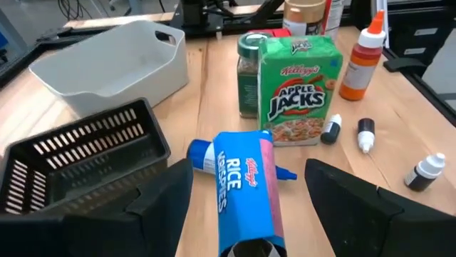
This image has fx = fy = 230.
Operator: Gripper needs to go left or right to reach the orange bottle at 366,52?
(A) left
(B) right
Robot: B
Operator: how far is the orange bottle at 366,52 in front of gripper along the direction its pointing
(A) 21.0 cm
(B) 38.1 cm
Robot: A
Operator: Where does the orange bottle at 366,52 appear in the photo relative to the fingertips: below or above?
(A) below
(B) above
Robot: B
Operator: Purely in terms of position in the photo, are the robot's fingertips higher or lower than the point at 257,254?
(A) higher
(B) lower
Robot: A
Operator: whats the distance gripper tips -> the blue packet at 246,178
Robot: 0.4 cm
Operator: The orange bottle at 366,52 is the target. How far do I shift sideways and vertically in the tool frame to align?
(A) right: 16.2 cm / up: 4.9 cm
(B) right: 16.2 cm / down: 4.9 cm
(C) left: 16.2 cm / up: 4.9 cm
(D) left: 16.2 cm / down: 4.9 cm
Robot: A
